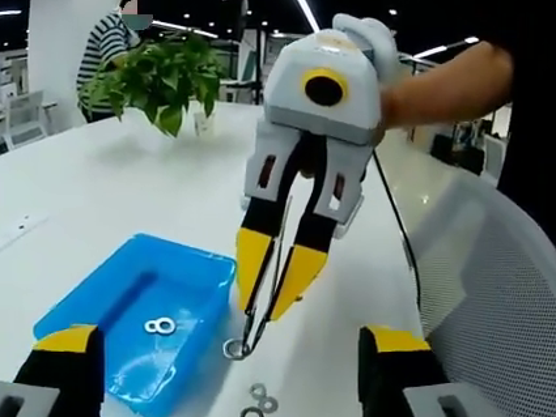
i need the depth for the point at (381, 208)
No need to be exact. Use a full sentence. Seen from the camera, the point at (381, 208) lies at a depth of 54cm.
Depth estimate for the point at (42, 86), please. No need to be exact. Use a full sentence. From where the picture was taken, the point at (42, 86) is about 204cm away.
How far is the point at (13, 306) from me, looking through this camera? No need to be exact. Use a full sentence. The point at (13, 306) lies at roughly 18cm from the camera.
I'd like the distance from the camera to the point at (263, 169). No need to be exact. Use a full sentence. The point at (263, 169) has a depth from the camera of 18cm.
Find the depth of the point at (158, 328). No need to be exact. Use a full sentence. The distance between the lens and the point at (158, 328) is 22cm.
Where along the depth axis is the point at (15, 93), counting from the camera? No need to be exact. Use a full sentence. The point at (15, 93) appears at a camera distance of 183cm.
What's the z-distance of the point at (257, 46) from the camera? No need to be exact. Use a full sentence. The point at (257, 46) lies at roughly 177cm from the camera.
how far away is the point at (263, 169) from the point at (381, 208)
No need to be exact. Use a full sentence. Between the point at (381, 208) and the point at (263, 169), the distance is 43cm.
